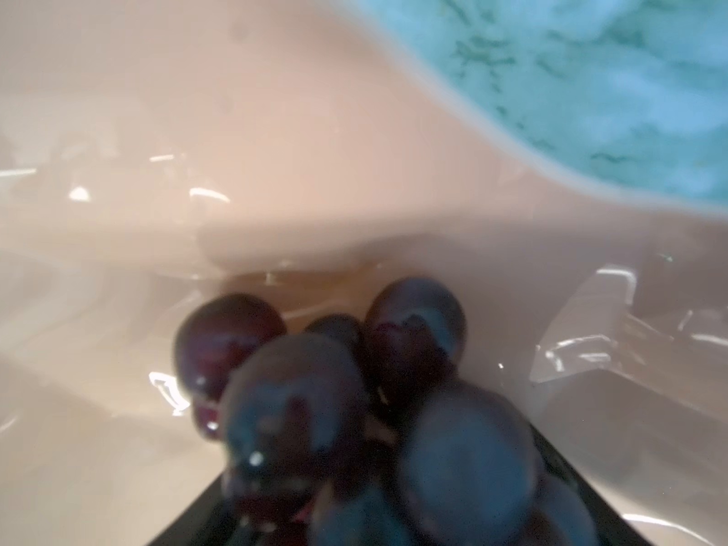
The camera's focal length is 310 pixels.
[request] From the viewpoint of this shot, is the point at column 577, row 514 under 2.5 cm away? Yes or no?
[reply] no
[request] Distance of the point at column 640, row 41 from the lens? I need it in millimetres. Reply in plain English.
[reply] Along the camera's viewing axis, the point at column 640, row 41 is 58 mm out.
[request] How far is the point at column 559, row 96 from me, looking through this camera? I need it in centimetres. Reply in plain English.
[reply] The distance from the camera to the point at column 559, row 96 is 6.5 cm.
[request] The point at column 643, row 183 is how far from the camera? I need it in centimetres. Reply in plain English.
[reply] Along the camera's viewing axis, the point at column 643, row 183 is 6.7 cm out.
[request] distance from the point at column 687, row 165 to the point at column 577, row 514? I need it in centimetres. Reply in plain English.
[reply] The point at column 687, row 165 and the point at column 577, row 514 sit about 7.8 cm from each other.
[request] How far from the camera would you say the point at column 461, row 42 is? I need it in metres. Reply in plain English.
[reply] In camera coordinates, the point at column 461, row 42 has a depth of 0.065 m.
